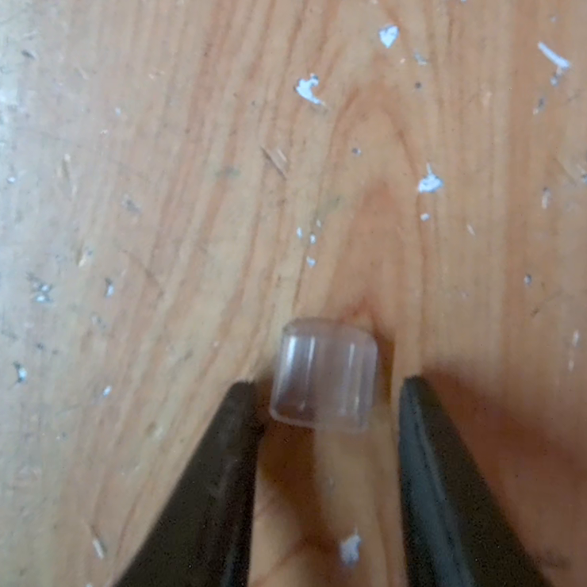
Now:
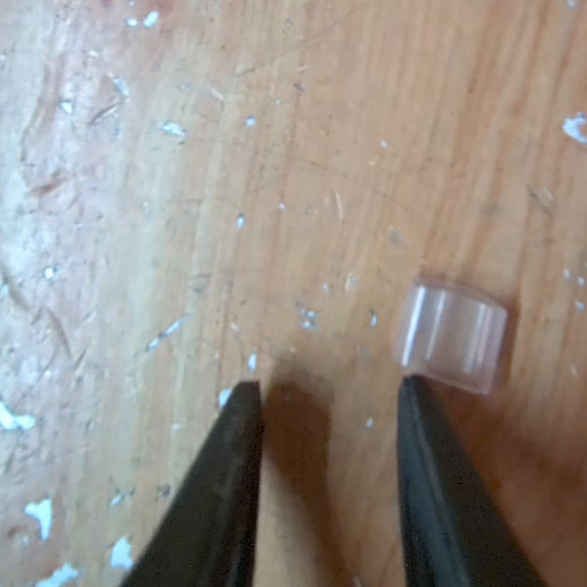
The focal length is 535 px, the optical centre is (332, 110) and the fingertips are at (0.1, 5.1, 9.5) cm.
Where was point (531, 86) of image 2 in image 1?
[265, 49]
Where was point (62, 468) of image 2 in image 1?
out of view
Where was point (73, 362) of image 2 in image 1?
out of view
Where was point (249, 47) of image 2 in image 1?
out of view
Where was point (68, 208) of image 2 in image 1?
out of view
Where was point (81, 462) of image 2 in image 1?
out of view
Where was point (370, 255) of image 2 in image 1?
[105, 225]
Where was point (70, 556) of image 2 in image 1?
out of view
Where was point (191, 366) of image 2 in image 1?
out of view
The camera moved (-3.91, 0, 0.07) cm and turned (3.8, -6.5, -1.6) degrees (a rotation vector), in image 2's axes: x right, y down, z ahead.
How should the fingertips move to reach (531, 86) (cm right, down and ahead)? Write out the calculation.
Same point in image 1: (265, 49)
Lens distortion: small
Without the rotation = (265, 49) rotated by (-3.8, 6.5, 1.6) degrees = (327, 84)
Parallax in x = 327 - 531 = -204 px
Pixels from centre = 327 - 332 = -5 px
Depth = (focal length * move right - pixels from centre * move ahead) / parallax = (535 * (-3.91) - (-5) * 0.07) / (-204) = (-2091.85 - (-0.35)) / (-204) = -2091.5 / (-204) = 10.3 cm
Right of the camera = (x - centre x) * depth / focal length = (531 - 332) * 10.3 / 535 = 3.8 cm
Down from the camera = (y - centre y) * depth / focal length = (86 - 110) * 10.3 / 535 = -0.5 cm
From the fingertips = (right, down, depth) - fingertips = (3.8, -0.5, 10.3) - (0.1, 5.1, 9.5) = (3.7, -5.6, 0.8) cm
Would the fingertips close on that exact spot? no
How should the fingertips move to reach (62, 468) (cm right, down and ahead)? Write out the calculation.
Same point in image 1: out of view, so can't triangulate
Estimated depth ~ 10.4 cm
Right of the camera ~ -5.3 cm
Down from the camera ~ 6.5 cm
From the fingertips = (right, down, depth) - fingertips = (-5.3, 6.5, 10.4) - (0.1, 5.1, 9.5) = (-5.4, 1.4, 0.9) cm
Would the fingertips close on that exact spot? no
